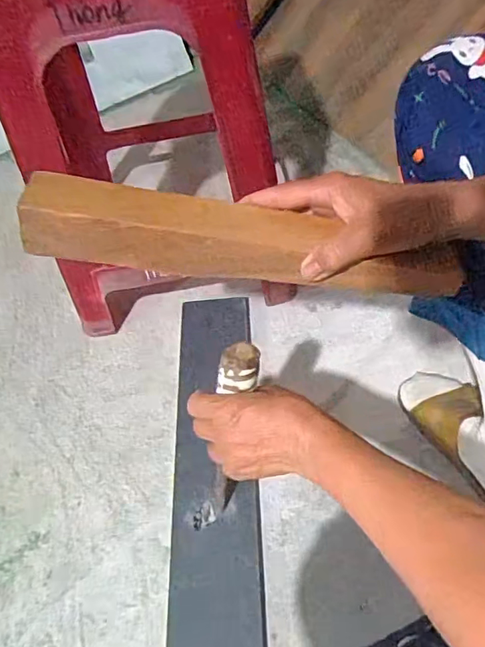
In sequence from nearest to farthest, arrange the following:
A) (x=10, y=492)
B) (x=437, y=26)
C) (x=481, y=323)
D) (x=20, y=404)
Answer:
(x=481, y=323), (x=10, y=492), (x=20, y=404), (x=437, y=26)

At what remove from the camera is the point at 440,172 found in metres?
0.430

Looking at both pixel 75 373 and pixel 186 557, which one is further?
pixel 75 373

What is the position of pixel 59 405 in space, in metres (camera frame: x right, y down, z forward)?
(-0.243, 0.109, 0.679)

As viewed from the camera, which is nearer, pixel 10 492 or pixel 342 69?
pixel 10 492

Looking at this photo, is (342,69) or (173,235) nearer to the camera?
(173,235)

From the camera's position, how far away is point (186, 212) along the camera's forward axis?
35.9cm

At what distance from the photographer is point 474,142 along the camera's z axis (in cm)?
40.2

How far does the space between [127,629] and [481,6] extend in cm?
105.8

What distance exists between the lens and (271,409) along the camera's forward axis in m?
0.406

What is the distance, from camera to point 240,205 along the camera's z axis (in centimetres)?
37.8

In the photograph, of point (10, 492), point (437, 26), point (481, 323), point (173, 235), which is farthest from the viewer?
point (437, 26)

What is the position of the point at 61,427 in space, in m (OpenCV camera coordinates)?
(-0.234, 0.134, 0.660)

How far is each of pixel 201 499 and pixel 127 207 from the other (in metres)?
0.368

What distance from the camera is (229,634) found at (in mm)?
506

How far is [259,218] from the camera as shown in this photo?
1.229ft

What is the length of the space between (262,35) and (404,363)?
86.2 centimetres

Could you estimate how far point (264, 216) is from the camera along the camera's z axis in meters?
0.377

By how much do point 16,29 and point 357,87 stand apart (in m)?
0.735

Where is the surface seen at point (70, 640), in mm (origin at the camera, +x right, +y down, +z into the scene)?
(-174, 321, 517)

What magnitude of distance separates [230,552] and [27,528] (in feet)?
0.776

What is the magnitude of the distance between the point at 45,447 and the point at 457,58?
23.96 inches

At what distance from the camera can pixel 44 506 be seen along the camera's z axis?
23.58 inches
